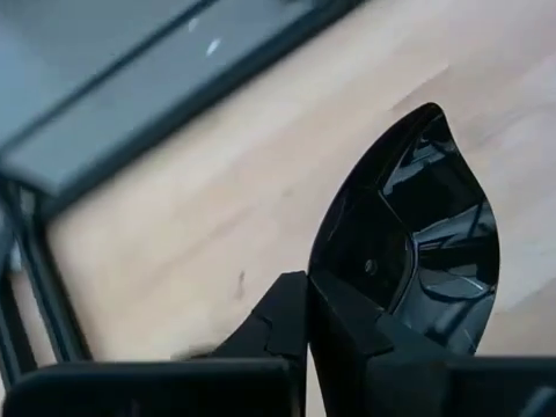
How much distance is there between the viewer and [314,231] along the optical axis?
327mm

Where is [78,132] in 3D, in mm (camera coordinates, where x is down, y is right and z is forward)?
(-337, -887, 1630)

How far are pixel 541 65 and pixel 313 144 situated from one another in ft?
0.669

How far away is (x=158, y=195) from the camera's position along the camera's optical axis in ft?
1.223

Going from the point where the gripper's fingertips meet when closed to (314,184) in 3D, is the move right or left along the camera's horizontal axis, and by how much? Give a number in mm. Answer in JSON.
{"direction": "right", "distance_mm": 26}

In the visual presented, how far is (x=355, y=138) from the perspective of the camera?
0.344 meters

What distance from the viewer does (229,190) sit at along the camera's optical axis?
1.171 feet

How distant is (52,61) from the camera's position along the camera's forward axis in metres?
1.773

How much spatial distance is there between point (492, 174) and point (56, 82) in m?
1.955

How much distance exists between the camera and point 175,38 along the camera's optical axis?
1.666 metres

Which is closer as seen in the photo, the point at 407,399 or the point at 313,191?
the point at 407,399

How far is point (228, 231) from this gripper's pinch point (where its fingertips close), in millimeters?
241

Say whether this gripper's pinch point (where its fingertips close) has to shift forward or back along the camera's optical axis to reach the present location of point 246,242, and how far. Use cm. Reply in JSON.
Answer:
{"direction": "forward", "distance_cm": 22.8}

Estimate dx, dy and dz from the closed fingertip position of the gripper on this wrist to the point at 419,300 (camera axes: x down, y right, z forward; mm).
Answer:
(12, 43, 23)

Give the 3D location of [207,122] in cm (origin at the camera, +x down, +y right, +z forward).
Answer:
(-8.9, -7.2, 38.4)

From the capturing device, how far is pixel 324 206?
33.1 cm

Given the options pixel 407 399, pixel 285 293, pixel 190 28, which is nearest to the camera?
pixel 407 399

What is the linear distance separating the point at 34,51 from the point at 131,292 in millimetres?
2023

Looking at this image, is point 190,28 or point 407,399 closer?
point 407,399

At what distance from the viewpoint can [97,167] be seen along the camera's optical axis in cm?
38.1

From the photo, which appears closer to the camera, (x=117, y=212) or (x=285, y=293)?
(x=285, y=293)

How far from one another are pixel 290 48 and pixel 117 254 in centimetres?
27.0

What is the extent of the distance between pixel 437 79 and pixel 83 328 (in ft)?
1.316

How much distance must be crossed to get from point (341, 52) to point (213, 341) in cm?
29.8

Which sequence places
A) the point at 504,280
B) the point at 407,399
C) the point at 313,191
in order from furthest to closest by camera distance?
the point at 313,191
the point at 504,280
the point at 407,399

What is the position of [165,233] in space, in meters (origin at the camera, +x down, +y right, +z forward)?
(0.024, -0.109, 0.359)

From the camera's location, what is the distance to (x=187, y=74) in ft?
5.219
